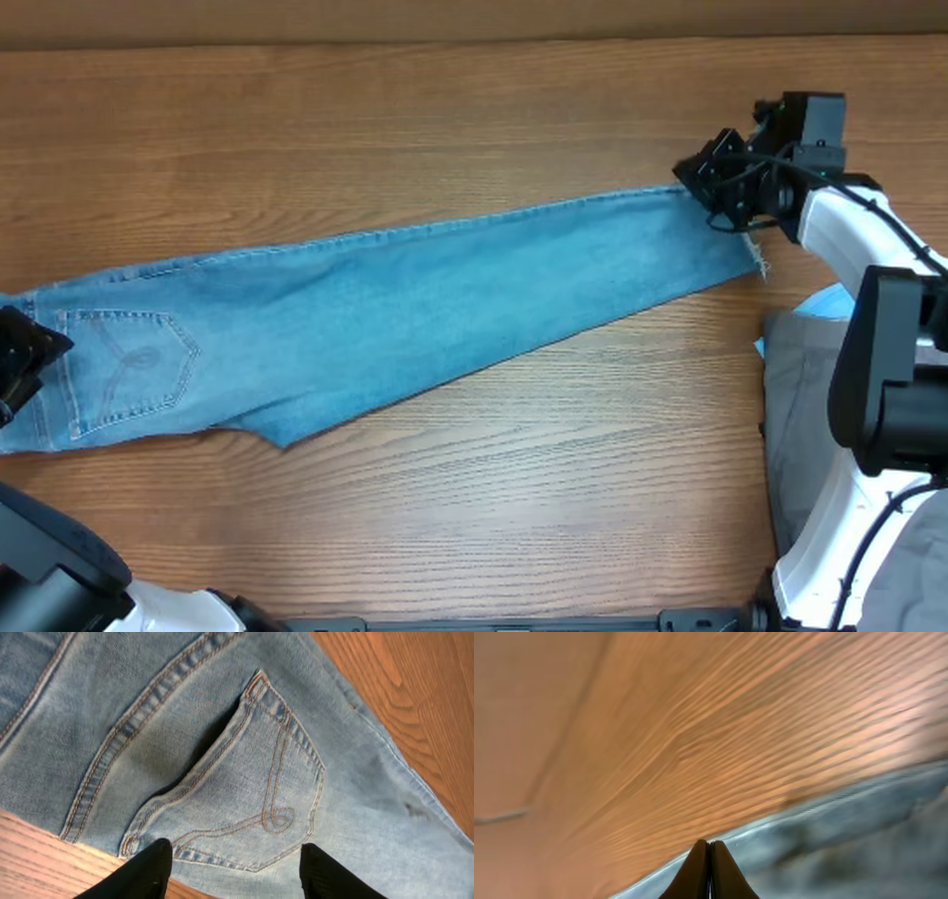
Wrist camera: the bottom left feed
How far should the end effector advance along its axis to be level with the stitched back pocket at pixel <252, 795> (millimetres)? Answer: 126 mm along the approach axis.
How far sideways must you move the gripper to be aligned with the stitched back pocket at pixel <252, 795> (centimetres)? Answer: Around 1.4 cm to the right.
